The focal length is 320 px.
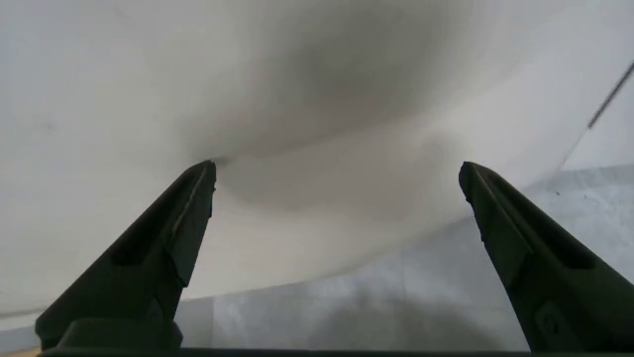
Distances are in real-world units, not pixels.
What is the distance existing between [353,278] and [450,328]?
223 mm

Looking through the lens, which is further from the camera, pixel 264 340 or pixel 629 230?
pixel 264 340

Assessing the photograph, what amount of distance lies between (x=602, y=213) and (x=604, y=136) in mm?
314

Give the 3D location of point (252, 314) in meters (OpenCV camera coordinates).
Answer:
(-0.171, 0.366, 0.866)

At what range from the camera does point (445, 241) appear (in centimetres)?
66.5

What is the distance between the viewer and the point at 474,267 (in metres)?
0.628

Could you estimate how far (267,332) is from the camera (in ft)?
2.729

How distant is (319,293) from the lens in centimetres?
78.3

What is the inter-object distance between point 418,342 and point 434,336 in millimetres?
35

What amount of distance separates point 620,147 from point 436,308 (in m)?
0.423

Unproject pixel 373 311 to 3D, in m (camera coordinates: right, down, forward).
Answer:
(0.128, 0.292, 0.708)

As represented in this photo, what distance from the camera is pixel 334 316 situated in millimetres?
752

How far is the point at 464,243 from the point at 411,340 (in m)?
0.226

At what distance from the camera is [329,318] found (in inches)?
29.83

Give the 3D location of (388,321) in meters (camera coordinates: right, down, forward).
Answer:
(0.156, 0.305, 0.688)

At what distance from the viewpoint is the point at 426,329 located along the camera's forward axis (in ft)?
2.124

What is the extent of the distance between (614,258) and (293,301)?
0.645 metres

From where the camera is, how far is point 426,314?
653 mm

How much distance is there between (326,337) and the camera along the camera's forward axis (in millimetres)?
752

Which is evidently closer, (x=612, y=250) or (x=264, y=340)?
(x=612, y=250)
